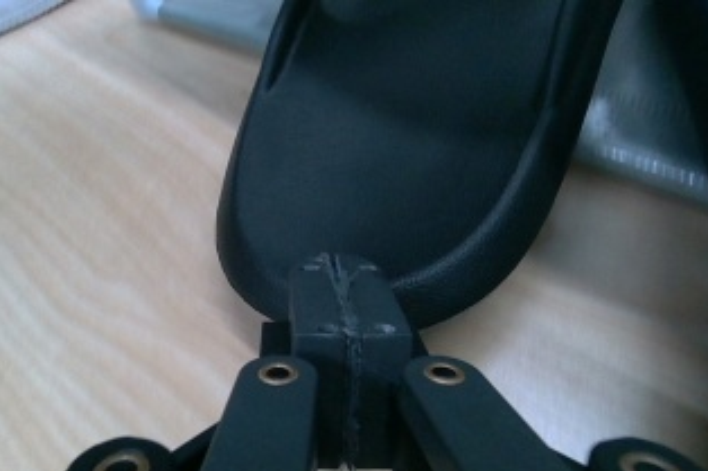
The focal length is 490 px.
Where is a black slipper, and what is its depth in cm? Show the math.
Location: (406, 136)
Opposite edges: (235, 149), (566, 165)
Apparent size = sqrt((566 - 235)^2 + (165 - 149)^2) = 331 px
Real size: about 9.7 cm
Depth = focal length * real size / apparent size = 490 * 9.7 / 331 = 14.4 cm
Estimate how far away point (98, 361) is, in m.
0.158
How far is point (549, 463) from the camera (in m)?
0.054
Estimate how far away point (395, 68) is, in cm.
15.0
